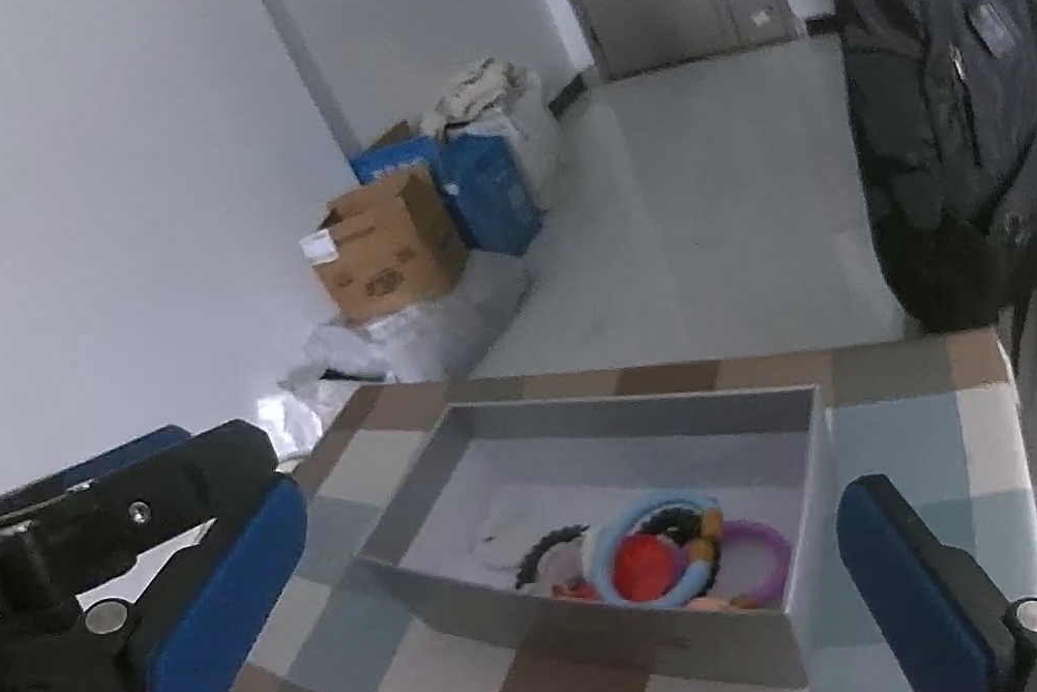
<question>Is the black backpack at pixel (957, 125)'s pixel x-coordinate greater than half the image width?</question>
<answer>yes</answer>
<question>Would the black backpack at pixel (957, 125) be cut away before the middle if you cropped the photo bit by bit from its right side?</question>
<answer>yes</answer>
